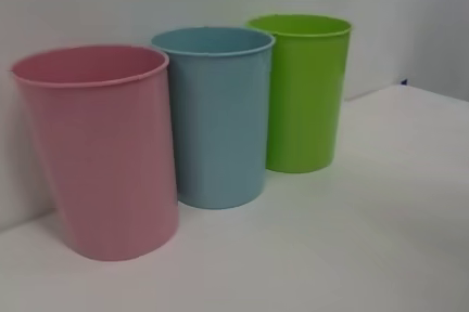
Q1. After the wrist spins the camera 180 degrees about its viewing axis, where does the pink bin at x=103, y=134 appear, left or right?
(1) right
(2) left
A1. (1)

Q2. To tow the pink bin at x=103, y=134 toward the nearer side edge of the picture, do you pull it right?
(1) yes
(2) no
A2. (2)

